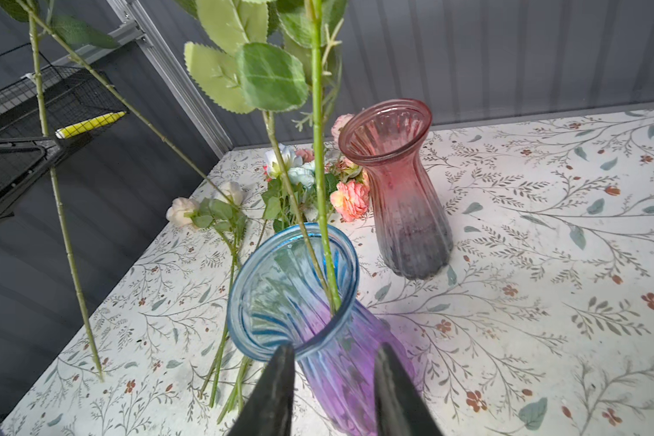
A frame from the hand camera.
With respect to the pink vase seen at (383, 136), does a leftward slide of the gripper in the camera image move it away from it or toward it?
away from it

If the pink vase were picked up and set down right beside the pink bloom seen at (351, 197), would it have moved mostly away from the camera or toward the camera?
away from the camera

